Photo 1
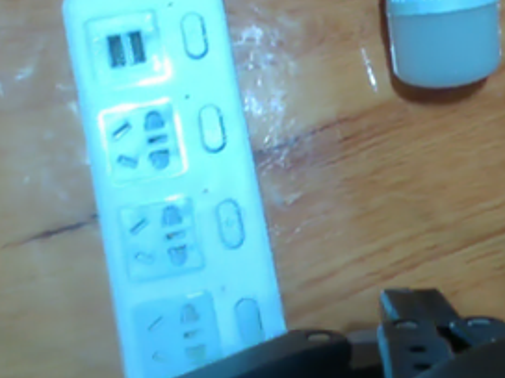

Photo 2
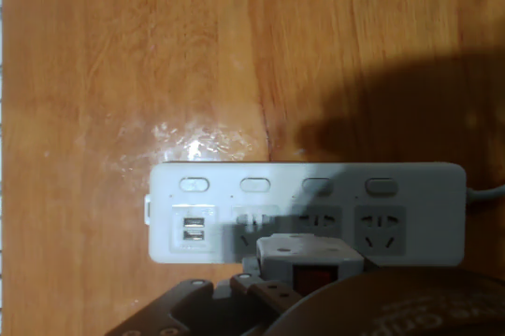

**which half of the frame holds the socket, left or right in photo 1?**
left

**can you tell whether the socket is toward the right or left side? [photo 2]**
right

